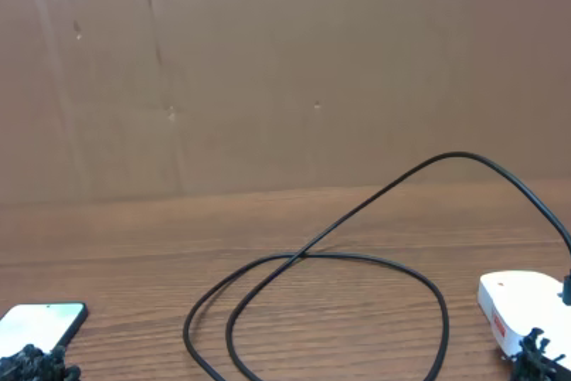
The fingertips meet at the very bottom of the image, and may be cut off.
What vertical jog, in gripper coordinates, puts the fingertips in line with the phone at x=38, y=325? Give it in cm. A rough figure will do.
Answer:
It's 20 cm down.
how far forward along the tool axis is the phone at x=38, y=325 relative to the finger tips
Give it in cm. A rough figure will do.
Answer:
Around 25 cm forward.
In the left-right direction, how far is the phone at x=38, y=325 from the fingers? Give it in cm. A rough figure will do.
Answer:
Close to 23 cm to the left.
